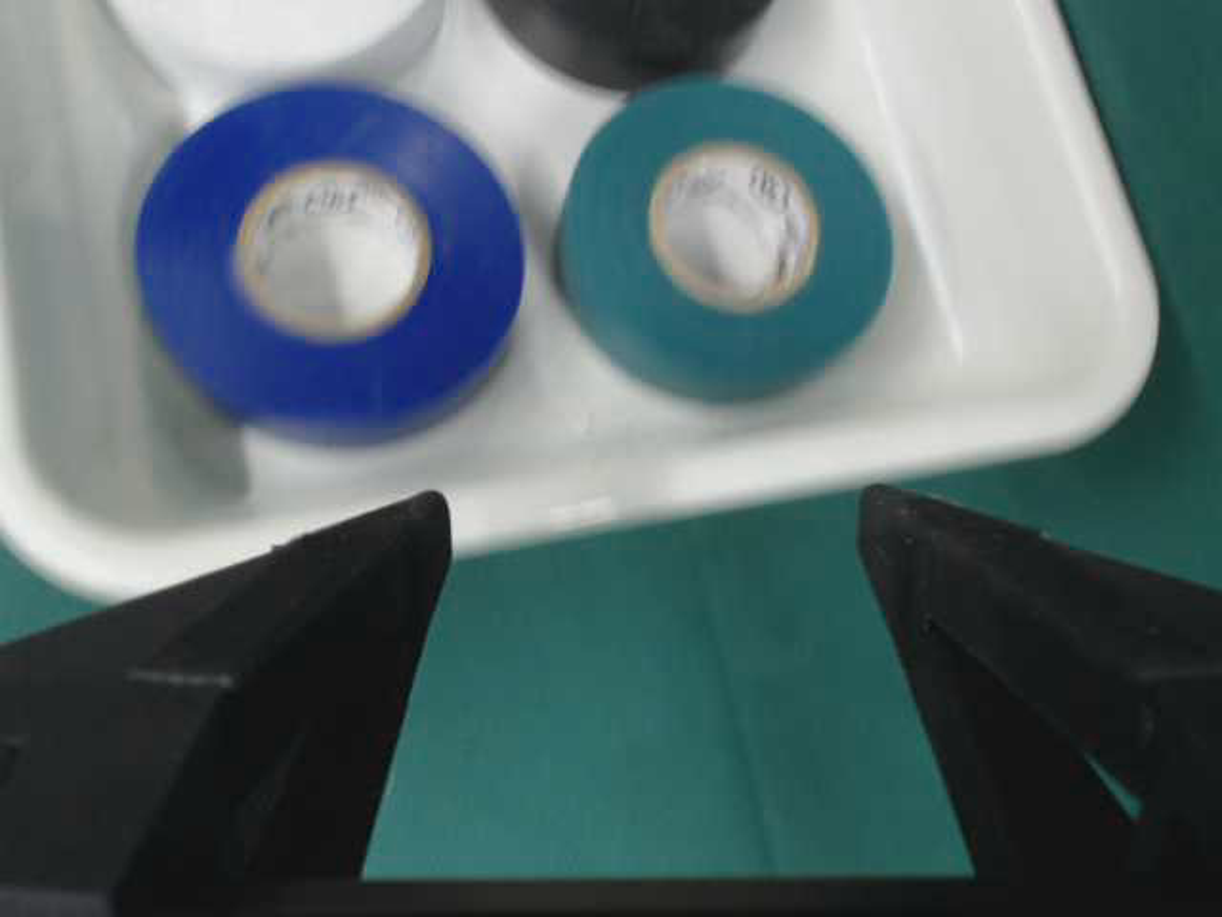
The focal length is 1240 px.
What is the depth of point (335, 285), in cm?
25.2
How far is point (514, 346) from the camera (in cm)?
26.8
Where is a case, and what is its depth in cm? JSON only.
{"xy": [1033, 323], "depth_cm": 27.1}
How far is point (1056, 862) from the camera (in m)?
0.11
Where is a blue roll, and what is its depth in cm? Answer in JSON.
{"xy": [191, 287], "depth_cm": 23.9}
